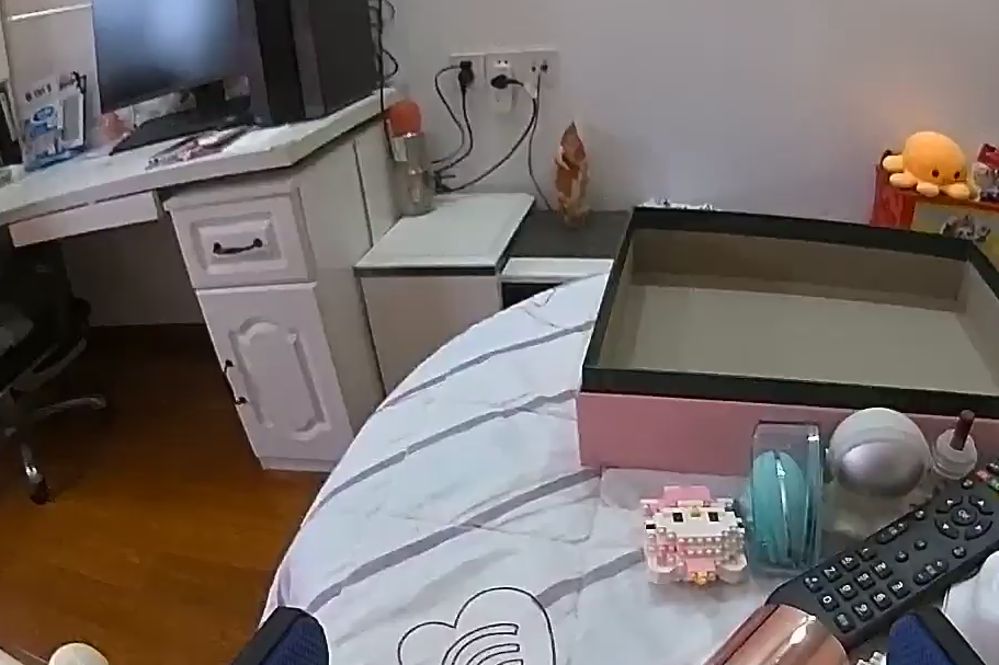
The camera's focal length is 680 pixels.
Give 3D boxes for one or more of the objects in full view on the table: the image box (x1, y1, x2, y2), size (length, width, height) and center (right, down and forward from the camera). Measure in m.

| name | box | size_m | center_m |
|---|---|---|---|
| pink building block toy | [640, 485, 748, 586] | [0.056, 0.043, 0.023] | [0.084, 0.089, 0.278] |
| clear plastic package | [742, 423, 824, 574] | [0.047, 0.035, 0.046] | [0.123, 0.074, 0.272] |

